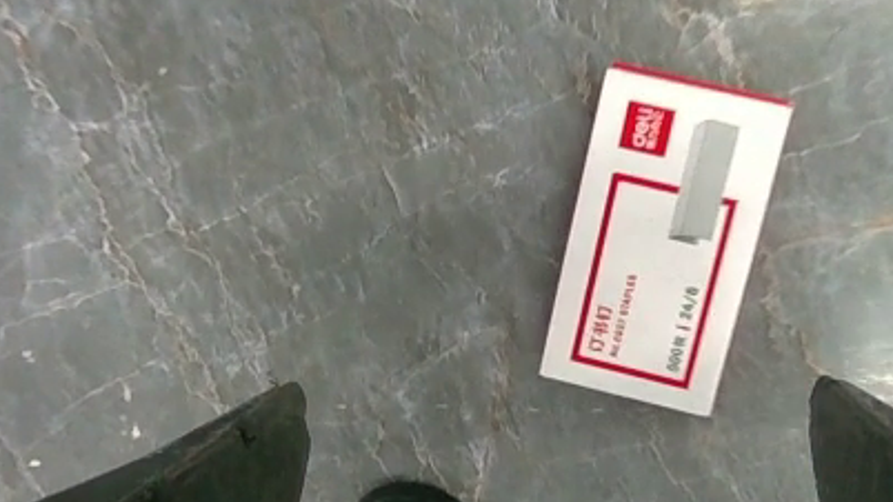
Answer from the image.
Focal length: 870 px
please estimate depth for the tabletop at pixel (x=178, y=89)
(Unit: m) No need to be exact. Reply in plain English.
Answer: Looking through the camera, the tabletop at pixel (x=178, y=89) is about 0.21 m away.
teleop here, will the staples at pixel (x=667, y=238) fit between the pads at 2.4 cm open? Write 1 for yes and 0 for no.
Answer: 0
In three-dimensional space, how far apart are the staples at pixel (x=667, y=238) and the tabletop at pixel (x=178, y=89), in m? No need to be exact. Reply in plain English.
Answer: Measured in 3D, the distance from the staples at pixel (x=667, y=238) to the tabletop at pixel (x=178, y=89) is 0.12 m.
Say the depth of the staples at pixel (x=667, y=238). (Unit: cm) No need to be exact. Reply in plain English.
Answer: In camera coordinates, the staples at pixel (x=667, y=238) has a depth of 19 cm.
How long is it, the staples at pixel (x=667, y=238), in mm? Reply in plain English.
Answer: The physical length of the staples at pixel (x=667, y=238) comes to roughly 69 mm.
